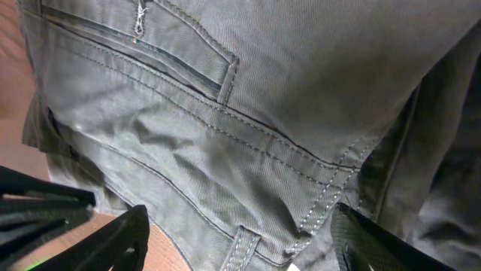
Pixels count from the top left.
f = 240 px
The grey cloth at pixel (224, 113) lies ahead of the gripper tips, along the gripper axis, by 24mm.
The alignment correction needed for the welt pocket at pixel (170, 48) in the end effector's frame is 32mm left and 60mm up.
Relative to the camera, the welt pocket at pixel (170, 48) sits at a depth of 116mm.
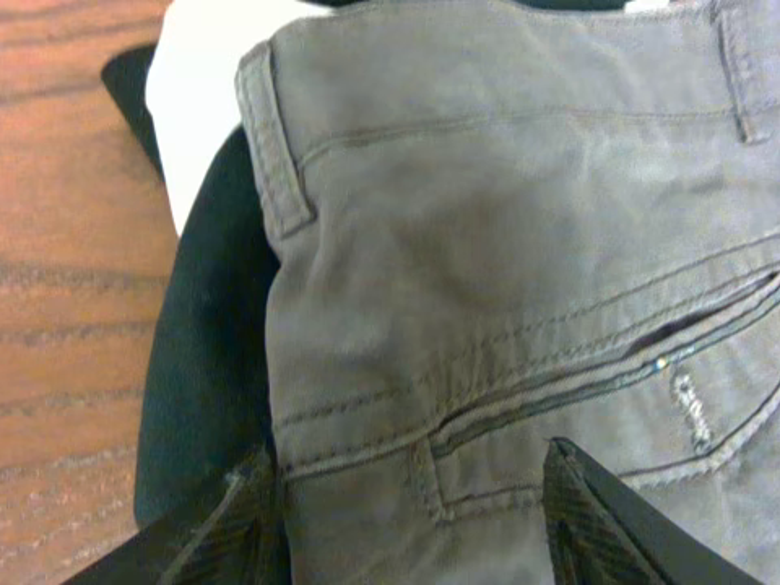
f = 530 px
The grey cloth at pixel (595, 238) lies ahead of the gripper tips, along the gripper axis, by 87mm.
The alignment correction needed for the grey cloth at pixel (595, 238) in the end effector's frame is 60mm right and 17mm up.
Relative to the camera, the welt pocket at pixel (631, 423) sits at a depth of 155mm.
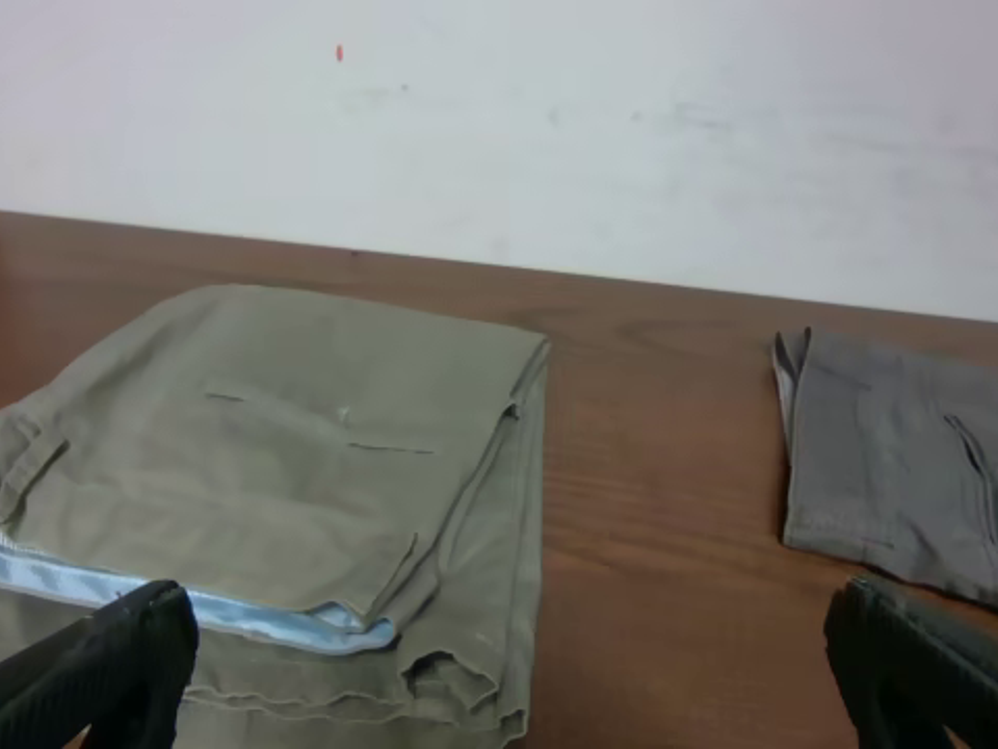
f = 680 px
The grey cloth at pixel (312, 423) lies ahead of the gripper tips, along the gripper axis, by 231mm.
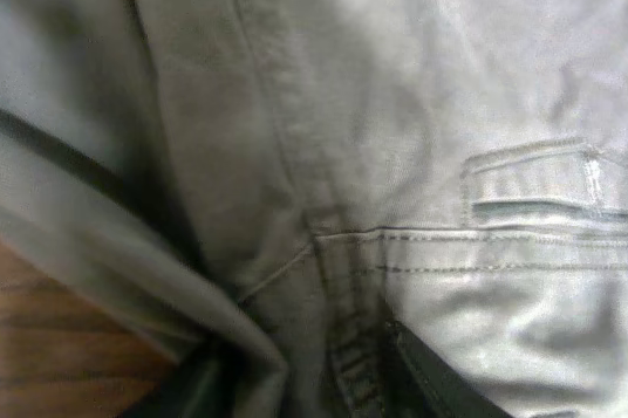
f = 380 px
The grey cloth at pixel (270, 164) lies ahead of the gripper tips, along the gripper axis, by 23mm.
